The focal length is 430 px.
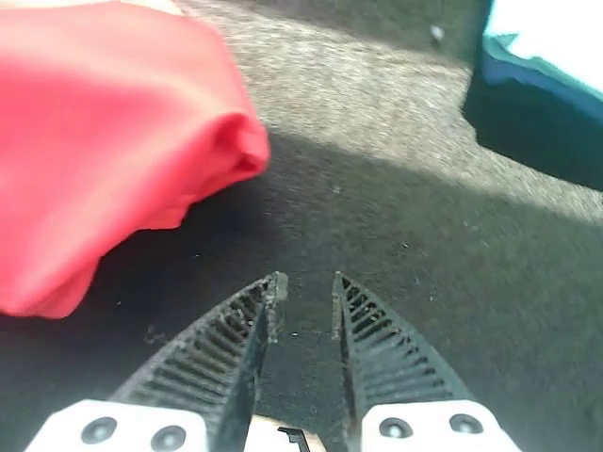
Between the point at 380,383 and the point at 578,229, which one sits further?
the point at 578,229

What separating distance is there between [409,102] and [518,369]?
164mm

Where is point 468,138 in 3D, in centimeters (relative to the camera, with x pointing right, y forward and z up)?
(9.6, 24.1, 4.6)

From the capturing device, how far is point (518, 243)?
24.3 cm

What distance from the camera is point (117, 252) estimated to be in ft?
0.767

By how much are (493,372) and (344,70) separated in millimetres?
189

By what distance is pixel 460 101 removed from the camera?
24.0 centimetres

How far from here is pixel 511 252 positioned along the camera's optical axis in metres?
0.243

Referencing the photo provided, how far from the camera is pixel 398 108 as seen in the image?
23.8 centimetres

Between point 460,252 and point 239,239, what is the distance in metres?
0.124

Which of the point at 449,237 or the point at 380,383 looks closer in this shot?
the point at 380,383

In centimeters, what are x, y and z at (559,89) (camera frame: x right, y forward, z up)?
(13.0, 21.4, 6.5)

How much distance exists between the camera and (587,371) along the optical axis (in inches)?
9.71

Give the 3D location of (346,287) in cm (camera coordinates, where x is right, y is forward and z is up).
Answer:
(1.4, 12.7, -2.0)

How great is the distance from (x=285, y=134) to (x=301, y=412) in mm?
155

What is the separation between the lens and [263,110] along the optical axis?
0.234 metres

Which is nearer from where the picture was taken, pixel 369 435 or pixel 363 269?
pixel 369 435

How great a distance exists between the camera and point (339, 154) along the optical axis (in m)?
0.237

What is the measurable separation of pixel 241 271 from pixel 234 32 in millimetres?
130

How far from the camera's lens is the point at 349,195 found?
0.781 ft

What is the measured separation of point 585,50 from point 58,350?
0.306m
